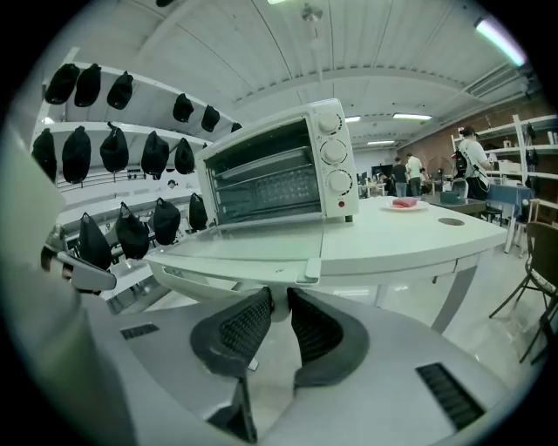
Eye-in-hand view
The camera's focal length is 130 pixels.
From the camera's viewpoint, is the point at (372, 126) closer in than the point at (327, 183)?
no
Report the point-to-point distance between the point at (200, 158) and the point at (361, 170).
6.28 m
Compare the depth of the point at (200, 158) and the point at (361, 170); which is closer to the camera?
the point at (200, 158)
